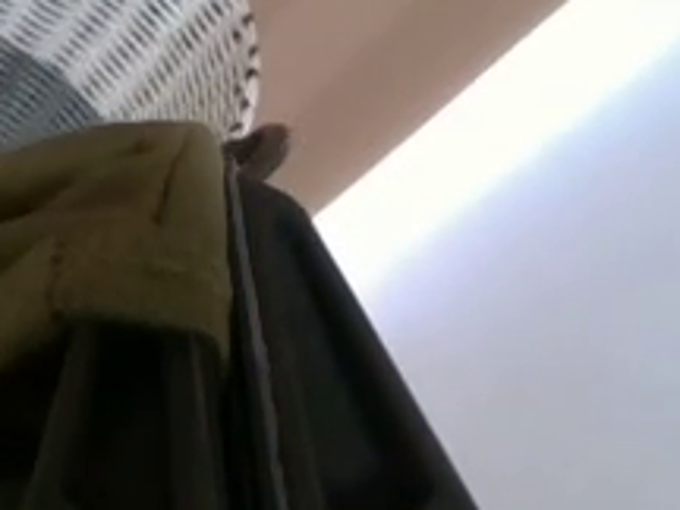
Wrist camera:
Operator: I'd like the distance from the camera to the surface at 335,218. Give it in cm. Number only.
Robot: 114.0
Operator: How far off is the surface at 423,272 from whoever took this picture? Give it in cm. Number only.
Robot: 105.8
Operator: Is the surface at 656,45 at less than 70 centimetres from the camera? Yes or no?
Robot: No
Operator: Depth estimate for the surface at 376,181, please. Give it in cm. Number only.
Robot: 111.0
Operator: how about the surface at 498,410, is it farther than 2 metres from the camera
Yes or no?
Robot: No
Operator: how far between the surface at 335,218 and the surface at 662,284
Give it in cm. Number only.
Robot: 36.6
